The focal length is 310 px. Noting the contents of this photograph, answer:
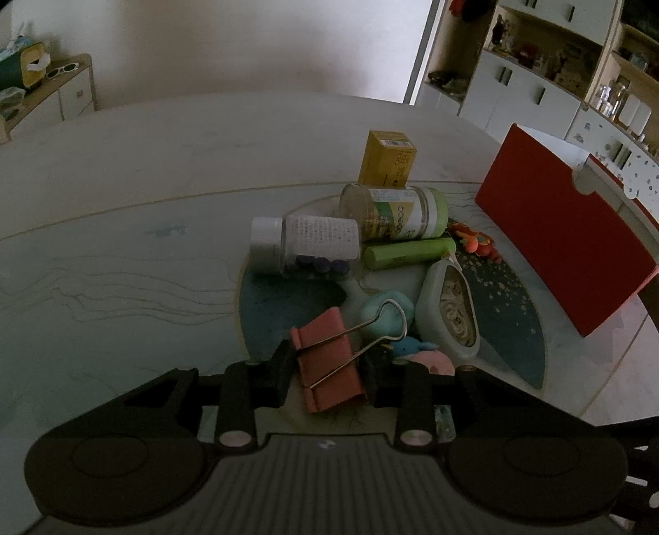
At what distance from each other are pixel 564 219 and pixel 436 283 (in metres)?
0.169

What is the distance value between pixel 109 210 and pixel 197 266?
118 mm

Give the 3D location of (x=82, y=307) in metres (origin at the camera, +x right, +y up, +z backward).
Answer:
(-0.164, -0.021, -0.159)

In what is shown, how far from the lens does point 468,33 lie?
2032 mm

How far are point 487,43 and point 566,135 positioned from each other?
105.4 centimetres

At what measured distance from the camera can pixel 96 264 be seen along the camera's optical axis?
18.3 centimetres

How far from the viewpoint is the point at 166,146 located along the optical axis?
299mm

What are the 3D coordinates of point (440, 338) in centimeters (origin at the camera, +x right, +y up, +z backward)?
(6.5, -3.5, -16.3)

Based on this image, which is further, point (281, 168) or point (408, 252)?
point (281, 168)

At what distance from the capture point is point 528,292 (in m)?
0.243

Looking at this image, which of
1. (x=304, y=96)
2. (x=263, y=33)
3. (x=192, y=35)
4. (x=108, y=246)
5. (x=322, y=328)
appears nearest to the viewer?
(x=322, y=328)

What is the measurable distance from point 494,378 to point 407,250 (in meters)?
0.146

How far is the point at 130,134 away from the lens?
1.024ft

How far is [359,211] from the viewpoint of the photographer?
213mm

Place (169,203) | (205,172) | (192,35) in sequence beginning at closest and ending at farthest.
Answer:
(169,203)
(205,172)
(192,35)

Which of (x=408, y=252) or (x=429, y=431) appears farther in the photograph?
(x=408, y=252)

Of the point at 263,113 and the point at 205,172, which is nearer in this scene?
the point at 205,172

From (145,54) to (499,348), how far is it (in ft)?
3.951

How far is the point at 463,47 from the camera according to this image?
215.7cm

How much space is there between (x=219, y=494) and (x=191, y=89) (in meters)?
1.199

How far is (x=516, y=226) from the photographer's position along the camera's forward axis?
11.07 inches

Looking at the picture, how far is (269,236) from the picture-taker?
0.586 feet

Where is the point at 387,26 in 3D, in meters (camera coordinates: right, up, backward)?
(0.244, 0.986, -0.907)
